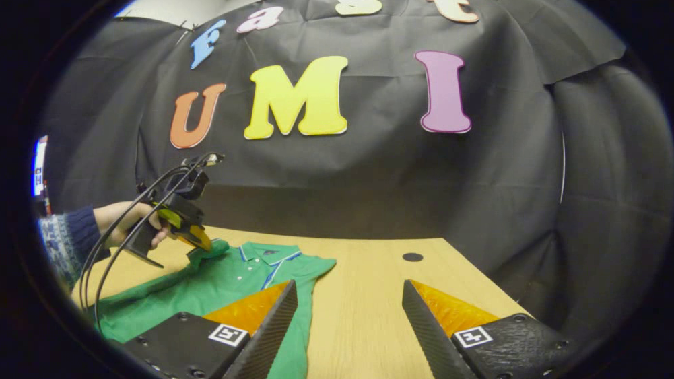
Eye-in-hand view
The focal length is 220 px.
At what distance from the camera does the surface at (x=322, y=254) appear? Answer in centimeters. 55.0 cm.
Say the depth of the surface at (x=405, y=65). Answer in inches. 21.5 in.
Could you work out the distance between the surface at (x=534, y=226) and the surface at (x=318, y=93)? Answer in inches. 33.3 in.
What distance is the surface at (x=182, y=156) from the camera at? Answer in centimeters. 71.0 cm.
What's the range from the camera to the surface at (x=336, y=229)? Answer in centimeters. 66.5 cm.
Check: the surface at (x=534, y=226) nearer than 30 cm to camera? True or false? False.
